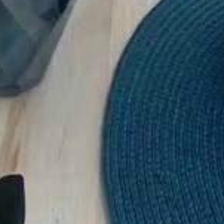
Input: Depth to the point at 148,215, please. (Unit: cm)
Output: ~26.0 cm
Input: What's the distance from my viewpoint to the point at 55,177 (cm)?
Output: ~26.1 cm
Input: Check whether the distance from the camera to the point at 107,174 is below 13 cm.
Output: no
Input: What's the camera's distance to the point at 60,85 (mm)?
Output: ~290 mm
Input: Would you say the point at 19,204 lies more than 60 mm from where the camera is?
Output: yes
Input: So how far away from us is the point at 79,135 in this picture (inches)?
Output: ~10.9 in
